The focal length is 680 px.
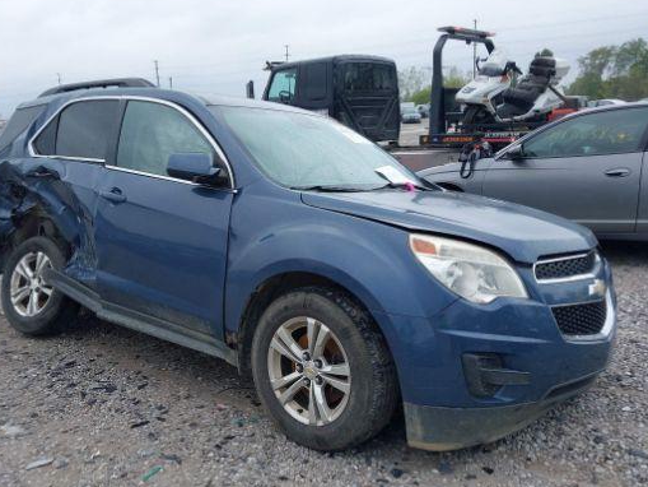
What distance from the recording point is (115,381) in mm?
4101

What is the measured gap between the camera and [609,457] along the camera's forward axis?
125 inches

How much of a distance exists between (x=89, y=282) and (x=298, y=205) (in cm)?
169

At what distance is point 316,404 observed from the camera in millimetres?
3148

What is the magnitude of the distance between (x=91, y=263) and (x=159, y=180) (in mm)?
797

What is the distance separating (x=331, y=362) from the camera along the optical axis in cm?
317

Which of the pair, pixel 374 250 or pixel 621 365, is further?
pixel 621 365

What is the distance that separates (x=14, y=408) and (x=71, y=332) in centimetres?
131

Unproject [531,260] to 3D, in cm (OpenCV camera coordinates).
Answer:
(89, 7, 297)

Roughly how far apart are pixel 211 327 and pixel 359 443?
3.29 feet

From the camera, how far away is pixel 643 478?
3000 mm

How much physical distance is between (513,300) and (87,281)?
267 centimetres

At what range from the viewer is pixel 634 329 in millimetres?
4905

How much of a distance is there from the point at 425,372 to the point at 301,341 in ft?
2.25

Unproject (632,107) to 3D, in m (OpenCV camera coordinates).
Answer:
(2.91, -1.28, 6.65)

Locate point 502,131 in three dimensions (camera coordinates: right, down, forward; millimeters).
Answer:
(2653, -1657, 10388)

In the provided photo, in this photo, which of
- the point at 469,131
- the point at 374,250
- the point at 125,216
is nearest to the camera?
the point at 374,250

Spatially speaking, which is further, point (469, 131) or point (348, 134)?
point (469, 131)

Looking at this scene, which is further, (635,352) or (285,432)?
(635,352)

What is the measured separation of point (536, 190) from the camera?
275 inches

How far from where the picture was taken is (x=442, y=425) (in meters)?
2.88

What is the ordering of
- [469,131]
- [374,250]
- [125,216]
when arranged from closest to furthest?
[374,250], [125,216], [469,131]

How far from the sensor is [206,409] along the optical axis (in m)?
3.70
